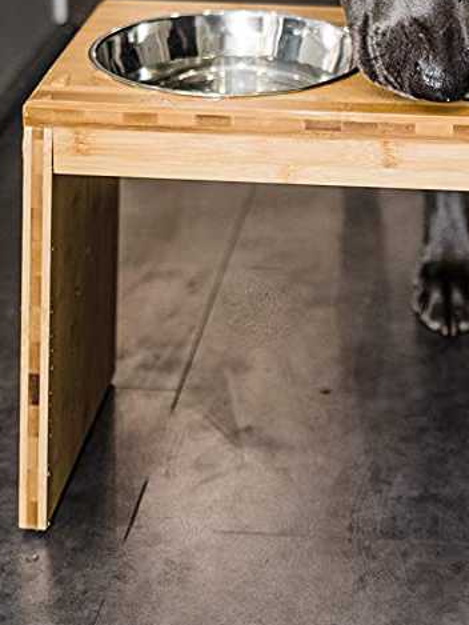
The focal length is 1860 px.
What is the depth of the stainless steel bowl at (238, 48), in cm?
193.9
